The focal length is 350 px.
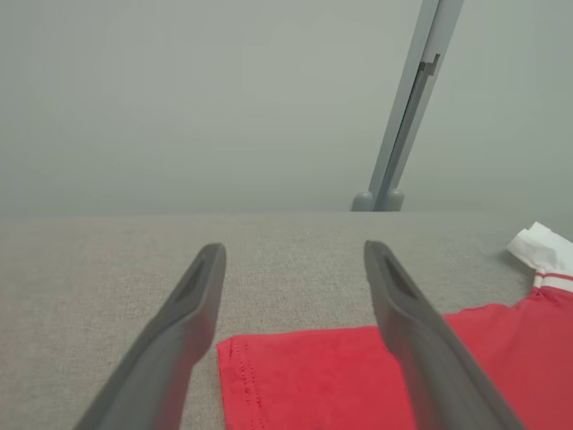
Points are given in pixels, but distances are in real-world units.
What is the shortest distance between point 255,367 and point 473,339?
0.144 m

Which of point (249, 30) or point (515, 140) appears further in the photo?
point (515, 140)

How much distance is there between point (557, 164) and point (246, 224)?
2.575 ft

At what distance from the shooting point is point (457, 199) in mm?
771

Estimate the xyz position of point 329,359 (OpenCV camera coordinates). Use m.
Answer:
(0.026, 0.086, 0.202)

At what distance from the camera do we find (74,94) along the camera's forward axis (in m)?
0.490

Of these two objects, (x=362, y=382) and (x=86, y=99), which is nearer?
(x=362, y=382)

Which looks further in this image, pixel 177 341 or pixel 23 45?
pixel 23 45

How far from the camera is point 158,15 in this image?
18.21 inches

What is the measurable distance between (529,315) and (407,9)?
47.6 centimetres

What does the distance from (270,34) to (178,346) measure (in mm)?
517

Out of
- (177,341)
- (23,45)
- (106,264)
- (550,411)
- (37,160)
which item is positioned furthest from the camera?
(37,160)

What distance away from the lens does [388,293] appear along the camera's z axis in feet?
0.270

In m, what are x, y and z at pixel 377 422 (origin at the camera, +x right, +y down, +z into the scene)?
(0.047, 0.107, 0.172)

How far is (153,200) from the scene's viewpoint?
0.604 meters

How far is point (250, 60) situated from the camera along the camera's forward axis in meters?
0.518

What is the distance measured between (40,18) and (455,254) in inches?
21.72

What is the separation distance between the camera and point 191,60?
1.642 feet

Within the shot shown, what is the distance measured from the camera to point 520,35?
0.580 metres

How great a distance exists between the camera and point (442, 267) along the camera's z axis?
0.304 meters

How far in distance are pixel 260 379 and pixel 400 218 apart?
0.843ft

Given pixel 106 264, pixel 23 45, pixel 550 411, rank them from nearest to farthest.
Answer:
pixel 550 411, pixel 106 264, pixel 23 45

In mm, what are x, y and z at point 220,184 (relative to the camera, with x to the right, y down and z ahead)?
(-114, -53, 617)
